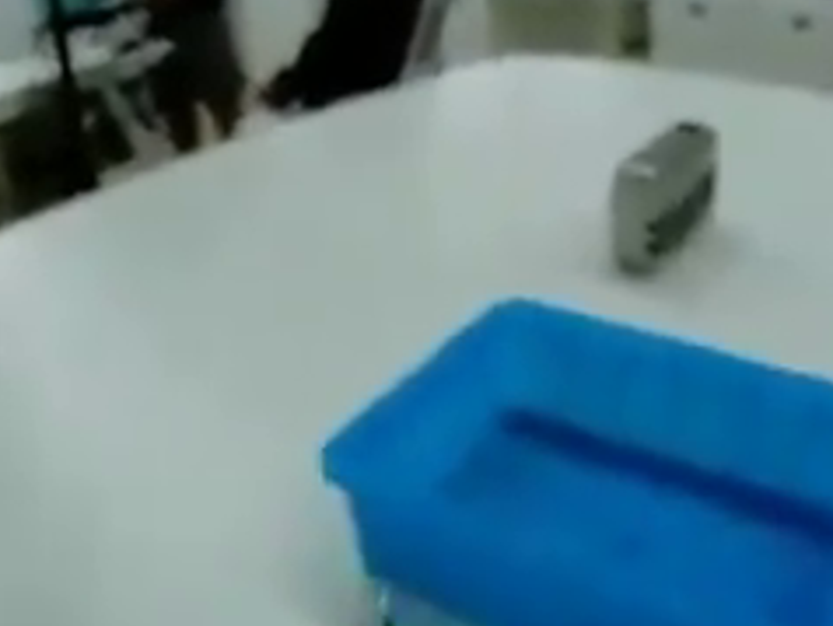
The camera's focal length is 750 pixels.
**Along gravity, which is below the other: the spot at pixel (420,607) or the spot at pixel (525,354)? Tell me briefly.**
The one that's lower is the spot at pixel (420,607).

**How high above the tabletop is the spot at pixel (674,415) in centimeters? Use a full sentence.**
Measured up from the tabletop, the spot at pixel (674,415) is at 2.8 cm.

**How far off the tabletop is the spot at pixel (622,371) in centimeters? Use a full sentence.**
Relative to the tabletop, the height of the spot at pixel (622,371) is 3.9 cm.

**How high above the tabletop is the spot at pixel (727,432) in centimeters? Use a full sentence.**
Measured up from the tabletop, the spot at pixel (727,432) is at 2.7 cm.

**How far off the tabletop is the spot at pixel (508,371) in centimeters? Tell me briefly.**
The spot at pixel (508,371) is 3.0 cm above the tabletop.

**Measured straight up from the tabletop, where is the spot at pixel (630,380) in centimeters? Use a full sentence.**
Measured up from the tabletop, the spot at pixel (630,380) is at 3.7 cm.

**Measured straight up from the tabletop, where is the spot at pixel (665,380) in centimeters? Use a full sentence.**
Measured up from the tabletop, the spot at pixel (665,380) is at 4.1 cm.

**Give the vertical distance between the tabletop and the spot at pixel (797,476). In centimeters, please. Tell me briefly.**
The spot at pixel (797,476) is 1.7 cm above the tabletop.

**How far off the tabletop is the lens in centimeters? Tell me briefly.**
The lens's height over the tabletop is 20.3 cm.

